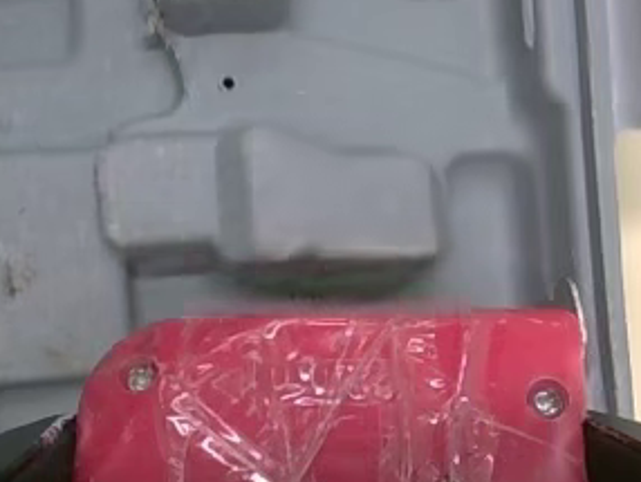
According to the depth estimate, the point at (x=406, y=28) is 14.1 centimetres from the camera.
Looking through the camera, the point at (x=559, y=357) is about 10.0 centimetres away.
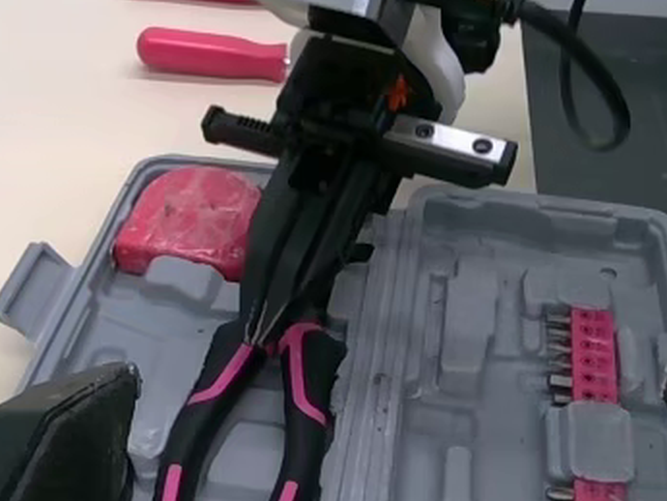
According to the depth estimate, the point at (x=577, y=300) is 30.0 centimetres from the camera.
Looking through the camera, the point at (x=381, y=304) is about 29.6 centimetres away.
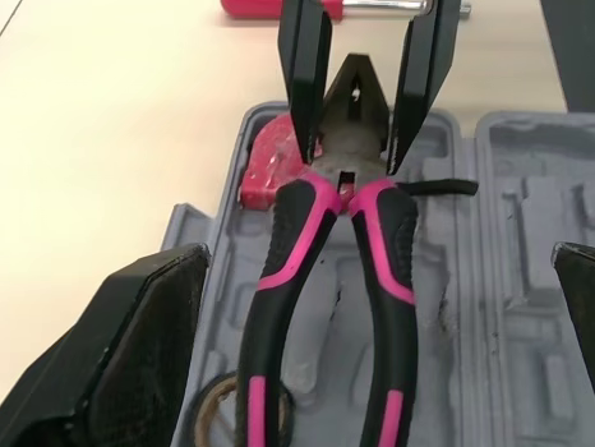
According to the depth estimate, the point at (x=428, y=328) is 22.4 centimetres from the camera.
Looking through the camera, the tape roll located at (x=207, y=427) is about 20.7 centimetres away.
